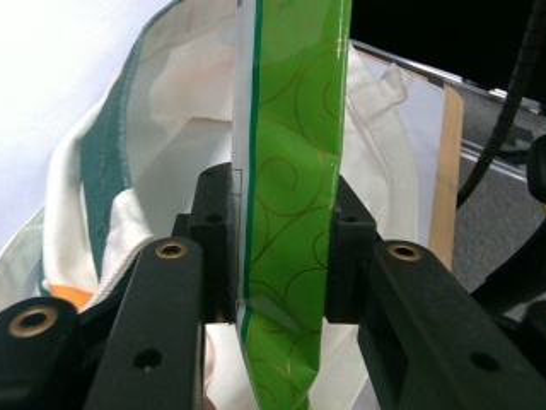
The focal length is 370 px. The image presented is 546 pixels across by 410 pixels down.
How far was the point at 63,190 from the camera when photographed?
20.7cm

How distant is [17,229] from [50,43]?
0.21 meters

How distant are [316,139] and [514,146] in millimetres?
1524

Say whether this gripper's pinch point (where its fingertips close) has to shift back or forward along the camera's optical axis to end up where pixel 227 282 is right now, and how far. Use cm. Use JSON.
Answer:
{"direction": "back", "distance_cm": 2.0}

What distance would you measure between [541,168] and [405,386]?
1.218ft

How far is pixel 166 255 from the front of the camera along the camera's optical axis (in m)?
0.08

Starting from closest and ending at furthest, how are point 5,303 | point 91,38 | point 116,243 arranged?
point 116,243
point 5,303
point 91,38

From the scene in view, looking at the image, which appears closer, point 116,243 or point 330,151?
point 330,151

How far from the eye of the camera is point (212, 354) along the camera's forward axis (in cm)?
19.6

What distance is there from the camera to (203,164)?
0.31 meters

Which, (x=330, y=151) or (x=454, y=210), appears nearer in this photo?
(x=330, y=151)

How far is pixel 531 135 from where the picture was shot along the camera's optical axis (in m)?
1.40

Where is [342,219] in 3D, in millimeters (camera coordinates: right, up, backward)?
(16, -3, -86)

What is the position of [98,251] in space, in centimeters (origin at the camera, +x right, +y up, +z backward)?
(-7.3, -2.0, -15.0)

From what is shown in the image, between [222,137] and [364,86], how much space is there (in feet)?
0.41

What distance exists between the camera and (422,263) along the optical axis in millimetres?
76

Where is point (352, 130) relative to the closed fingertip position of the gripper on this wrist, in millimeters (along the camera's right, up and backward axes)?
(67, 55, -195)

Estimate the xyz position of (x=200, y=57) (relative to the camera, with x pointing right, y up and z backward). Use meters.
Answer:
(-0.055, 0.112, -0.276)

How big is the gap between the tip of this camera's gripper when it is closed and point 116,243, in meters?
0.06

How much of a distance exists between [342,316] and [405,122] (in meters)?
0.36

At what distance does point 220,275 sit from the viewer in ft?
0.28

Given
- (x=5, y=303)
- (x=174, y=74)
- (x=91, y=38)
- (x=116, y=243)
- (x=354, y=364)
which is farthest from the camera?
(x=91, y=38)

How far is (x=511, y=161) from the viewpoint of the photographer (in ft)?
4.19

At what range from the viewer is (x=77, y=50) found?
352 mm

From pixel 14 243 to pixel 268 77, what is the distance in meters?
0.23

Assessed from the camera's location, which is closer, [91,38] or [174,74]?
[174,74]

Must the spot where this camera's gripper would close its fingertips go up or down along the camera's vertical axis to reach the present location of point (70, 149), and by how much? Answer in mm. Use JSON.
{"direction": "up", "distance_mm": 30}
